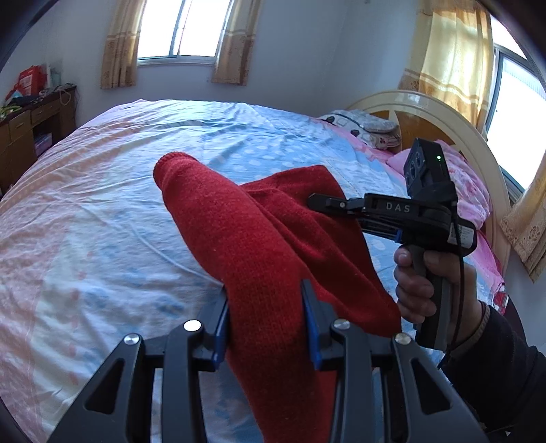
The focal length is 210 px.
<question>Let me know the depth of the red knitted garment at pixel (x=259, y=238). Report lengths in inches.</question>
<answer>4.4 inches</answer>
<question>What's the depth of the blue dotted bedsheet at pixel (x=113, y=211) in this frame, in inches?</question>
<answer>10.4 inches</answer>
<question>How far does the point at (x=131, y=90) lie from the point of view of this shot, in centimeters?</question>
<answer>139.7 centimeters</answer>
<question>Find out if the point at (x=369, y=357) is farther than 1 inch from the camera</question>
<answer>Yes</answer>
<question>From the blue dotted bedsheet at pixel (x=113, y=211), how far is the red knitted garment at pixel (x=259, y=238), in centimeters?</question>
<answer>28.4 centimeters</answer>
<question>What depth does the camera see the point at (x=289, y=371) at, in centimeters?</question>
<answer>8.0 centimeters</answer>
